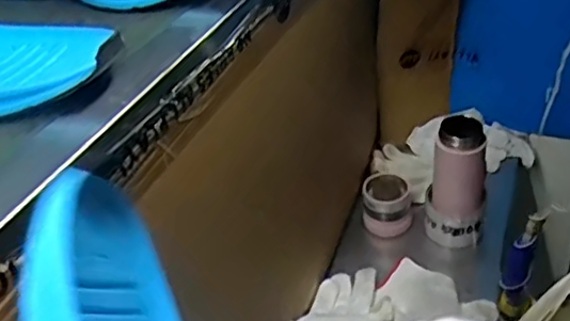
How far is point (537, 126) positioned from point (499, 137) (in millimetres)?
66

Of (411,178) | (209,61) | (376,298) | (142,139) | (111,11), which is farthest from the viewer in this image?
(411,178)

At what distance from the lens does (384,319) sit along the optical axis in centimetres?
74.8

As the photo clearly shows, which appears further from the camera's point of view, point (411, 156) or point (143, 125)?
point (411, 156)

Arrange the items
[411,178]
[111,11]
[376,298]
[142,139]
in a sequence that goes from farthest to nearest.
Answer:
[411,178], [376,298], [111,11], [142,139]

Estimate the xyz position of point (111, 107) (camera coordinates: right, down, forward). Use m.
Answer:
(-0.112, -0.035, 0.435)

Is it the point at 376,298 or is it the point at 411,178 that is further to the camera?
the point at 411,178

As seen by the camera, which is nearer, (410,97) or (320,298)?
(320,298)

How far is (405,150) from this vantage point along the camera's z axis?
104.2 cm

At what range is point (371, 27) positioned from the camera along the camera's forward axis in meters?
0.899

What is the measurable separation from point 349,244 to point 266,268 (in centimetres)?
14.2

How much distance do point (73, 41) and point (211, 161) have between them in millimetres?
308

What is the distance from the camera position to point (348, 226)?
91.3 cm

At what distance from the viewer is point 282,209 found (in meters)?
0.828

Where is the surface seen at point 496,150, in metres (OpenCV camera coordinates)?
(0.338, -0.014, 0.999)

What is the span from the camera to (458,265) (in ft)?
2.877

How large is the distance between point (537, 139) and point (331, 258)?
1.362 feet

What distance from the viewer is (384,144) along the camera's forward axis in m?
1.034

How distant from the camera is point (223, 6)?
562 millimetres

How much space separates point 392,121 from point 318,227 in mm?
247

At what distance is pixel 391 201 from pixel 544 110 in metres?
0.320

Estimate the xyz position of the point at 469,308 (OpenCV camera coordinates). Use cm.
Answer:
(22.2, 17.9, 76.8)

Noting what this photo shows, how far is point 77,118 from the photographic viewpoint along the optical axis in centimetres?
43.4
